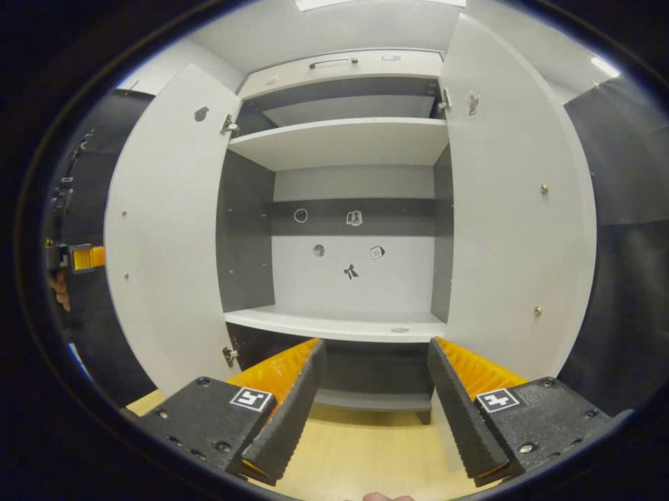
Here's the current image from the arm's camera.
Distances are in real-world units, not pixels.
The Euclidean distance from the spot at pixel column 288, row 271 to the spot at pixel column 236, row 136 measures 0.47 meters.
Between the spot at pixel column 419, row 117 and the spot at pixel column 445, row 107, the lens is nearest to the spot at pixel column 445, row 107.
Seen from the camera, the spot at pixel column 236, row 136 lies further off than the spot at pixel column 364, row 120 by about 0.08 meters.
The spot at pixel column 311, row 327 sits 0.44 meters from the camera.
